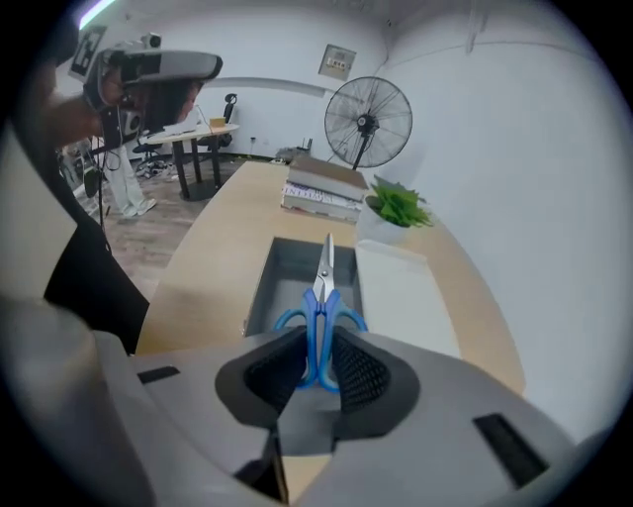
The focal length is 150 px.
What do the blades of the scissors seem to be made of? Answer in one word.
Metal
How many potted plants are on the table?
There is one potted plant on the table.
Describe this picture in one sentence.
A gripper holds a pair of blue-handled scissors over an open grey box on a wooden-topped table, with books, a potted plant and a black fan further back.
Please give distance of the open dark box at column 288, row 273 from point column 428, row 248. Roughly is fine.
47 cm.
